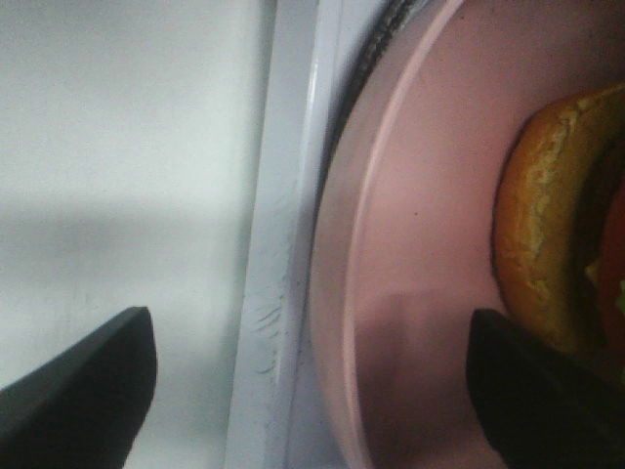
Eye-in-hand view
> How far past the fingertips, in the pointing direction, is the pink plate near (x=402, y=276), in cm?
5.2 cm
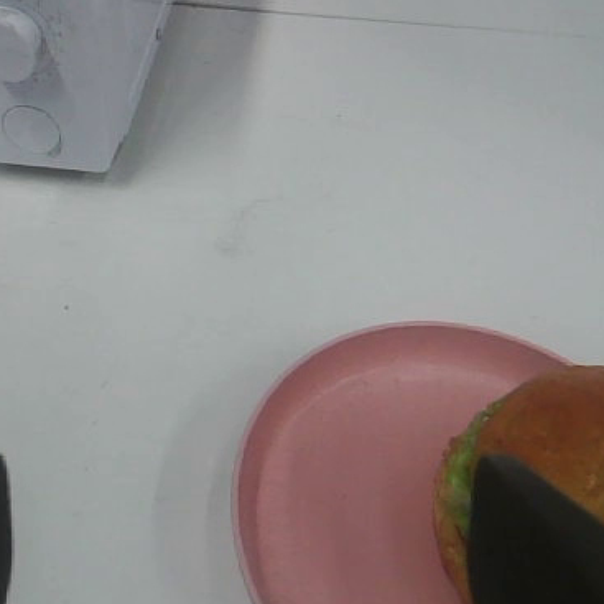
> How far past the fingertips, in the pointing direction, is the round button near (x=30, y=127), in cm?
41.0 cm
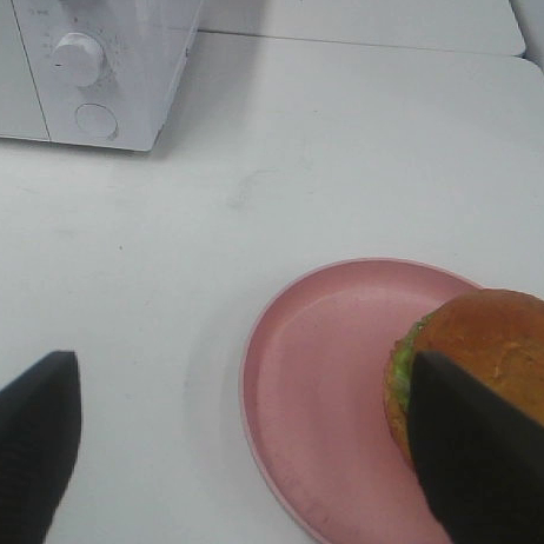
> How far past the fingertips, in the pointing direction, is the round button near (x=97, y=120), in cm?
41.1 cm
